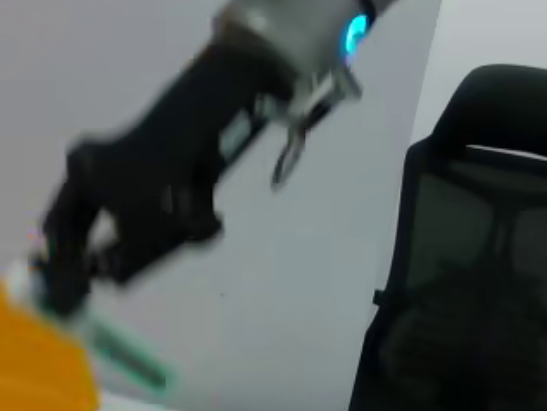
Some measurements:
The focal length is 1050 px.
Is the camera closer to the spot at (x=528, y=313) than to the spot at (x=114, y=313)? (yes/no)
No
Please give distance of the spot at (x=206, y=306) from the spot at (x=528, y=313).
Roughly 1.54 meters
In this picture, how far from the camera is the spot at (x=401, y=322)?
Roughly 2.36 meters
How much distance separates the camera from the spot at (x=452, y=99)?
Roughly 2.36 meters
Which sits further from the lens, the spot at (x=226, y=372) or the spot at (x=451, y=247)?
The spot at (x=451, y=247)
Estimate the true distance between the spot at (x=114, y=313) and the spot at (x=451, y=247).
Roughly 1.54 meters
